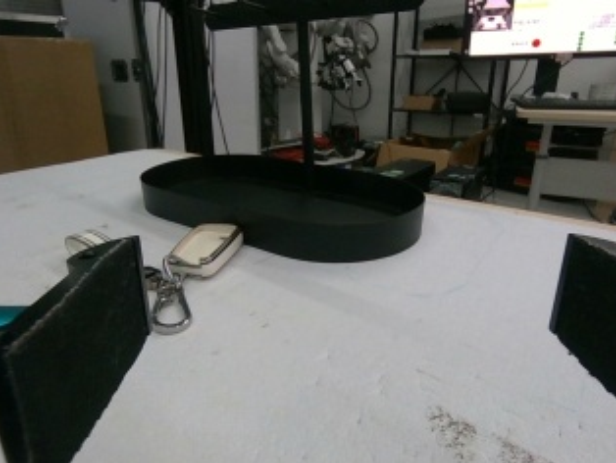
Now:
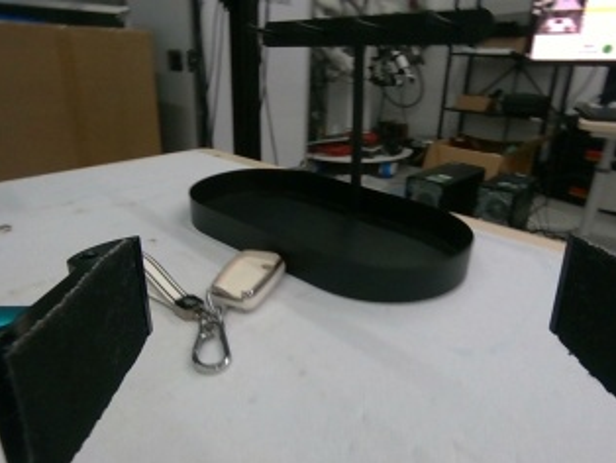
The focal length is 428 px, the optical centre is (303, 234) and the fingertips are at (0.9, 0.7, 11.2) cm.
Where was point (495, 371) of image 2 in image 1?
[453, 308]
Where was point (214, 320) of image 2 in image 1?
[173, 287]
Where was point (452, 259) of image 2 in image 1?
[404, 216]
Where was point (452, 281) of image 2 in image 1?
[407, 241]
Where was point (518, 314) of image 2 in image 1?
[472, 262]
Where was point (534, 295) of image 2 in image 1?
[485, 245]
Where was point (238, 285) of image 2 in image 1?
[195, 254]
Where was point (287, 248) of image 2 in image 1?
[244, 218]
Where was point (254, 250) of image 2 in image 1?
[210, 224]
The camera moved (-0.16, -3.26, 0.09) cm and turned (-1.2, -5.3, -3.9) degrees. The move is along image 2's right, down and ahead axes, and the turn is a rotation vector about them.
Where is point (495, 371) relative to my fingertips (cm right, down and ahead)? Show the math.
Same point in image 1: (453, 308)
Lens distortion: small
With the camera's turn undone = (453, 308) rotated by (1.2, 5.3, 3.9) degrees = (493, 313)
Parallax in y = 313 - 371 = -58 px
Pixels from centre = 313 - 234 = 79 px
Depth = (focal length * move down - pixels from centre * move ahead) / parallax = (428 * (-3.26) - 79 * 0.09) / (-58) = (-1395.28 - 7.11) / (-58) = -1402.39 / (-58) = 24.2 cm
Right of the camera = (x - centre x) * depth / focal length = (495 - 303) * 24.2 / 428 = 10.9 cm
Down from the camera = (y - centre y) * depth / focal length = (371 - 234) * 24.2 / 428 = 7.7 cm
Offset = (right, down, depth) - fingertips = (10.9, 7.7, 24.2) - (0.9, 0.7, 11.2) = (10.0, 7.0, 13.0) cm
If I closed now, would that point be between the fingertips? no
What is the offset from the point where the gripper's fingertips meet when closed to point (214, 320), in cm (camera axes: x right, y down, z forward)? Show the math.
Same point in image 1: (173, 287)
Lens distortion: small
With the camera's turn undone = (173, 287) rotated by (1.2, 5.3, 3.9) degrees = (212, 269)
Parallax in y = 269 - 320 = -51 px
Pixels from centre = 269 - 234 = 35 px
Depth = (focal length * move down - pixels from centre * move ahead) / parallax = (428 * (-3.26) - 35 * 0.09) / (-51) = (-1395.28 - 3.15) / (-51) = -1398.43 / (-51) = 27.4 cm
Right of the camera = (x - centre x) * depth / focal length = (214 - 303) * 27.4 / 428 = -5.7 cm
Down from the camera = (y - centre y) * depth / focal length = (320 - 234) * 27.4 / 428 = 5.5 cm
Offset = (right, down, depth) - fingertips = (-5.7, 5.5, 27.4) - (0.9, 0.7, 11.2) = (-6.6, 4.8, 16.2) cm
If I closed now, would that point be between the fingertips? no
